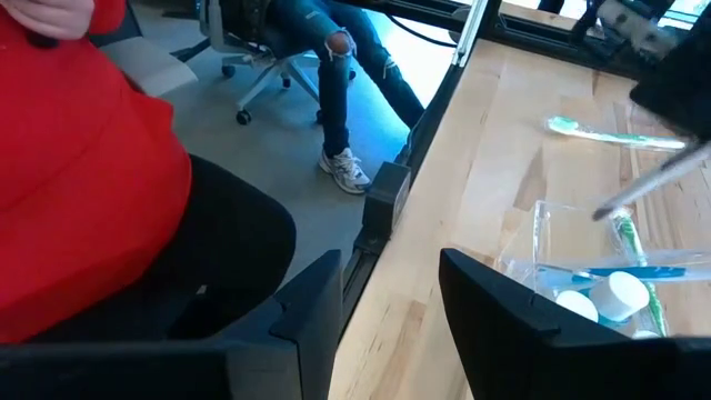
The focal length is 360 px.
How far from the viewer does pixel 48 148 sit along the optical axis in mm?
366

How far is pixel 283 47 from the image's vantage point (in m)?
1.35

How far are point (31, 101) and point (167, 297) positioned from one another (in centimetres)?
36.3

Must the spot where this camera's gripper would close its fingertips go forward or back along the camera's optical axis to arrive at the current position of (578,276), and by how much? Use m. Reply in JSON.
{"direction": "forward", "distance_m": 0.119}

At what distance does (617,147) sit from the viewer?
17.34 inches

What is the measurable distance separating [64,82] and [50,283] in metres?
0.23

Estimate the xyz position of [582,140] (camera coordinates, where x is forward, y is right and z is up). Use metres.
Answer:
(0.443, 0.277, 0.072)

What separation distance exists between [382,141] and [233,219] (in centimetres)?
105.3

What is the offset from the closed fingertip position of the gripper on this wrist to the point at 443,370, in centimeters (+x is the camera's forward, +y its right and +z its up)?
(14.9, 4.9, -10.7)

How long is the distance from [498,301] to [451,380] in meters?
0.22

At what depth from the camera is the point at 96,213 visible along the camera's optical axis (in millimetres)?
426

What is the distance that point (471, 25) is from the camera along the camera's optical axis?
0.53 m

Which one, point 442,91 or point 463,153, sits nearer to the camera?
point 463,153

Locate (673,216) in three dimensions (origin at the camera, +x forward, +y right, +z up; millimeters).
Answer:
(373, 330, -19)

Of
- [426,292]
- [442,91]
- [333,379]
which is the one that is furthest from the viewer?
[442,91]

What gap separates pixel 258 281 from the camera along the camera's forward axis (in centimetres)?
67.4

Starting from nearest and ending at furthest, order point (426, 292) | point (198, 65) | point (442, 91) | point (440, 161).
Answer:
point (426, 292) < point (440, 161) < point (442, 91) < point (198, 65)

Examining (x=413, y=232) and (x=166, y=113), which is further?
(x=166, y=113)

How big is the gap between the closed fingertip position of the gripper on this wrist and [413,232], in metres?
0.23

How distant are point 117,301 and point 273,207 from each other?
29.6cm

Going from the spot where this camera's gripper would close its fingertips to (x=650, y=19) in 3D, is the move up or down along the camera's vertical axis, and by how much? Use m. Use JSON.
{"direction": "up", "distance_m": 0.129}

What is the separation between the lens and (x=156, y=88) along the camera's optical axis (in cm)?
60.1

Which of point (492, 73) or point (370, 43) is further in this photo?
point (370, 43)

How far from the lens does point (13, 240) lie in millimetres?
367

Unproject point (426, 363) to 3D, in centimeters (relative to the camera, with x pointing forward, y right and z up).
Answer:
(26.1, 4.7, -12.1)

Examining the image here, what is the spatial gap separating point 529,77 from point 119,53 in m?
0.71

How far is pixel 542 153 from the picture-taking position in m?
0.42
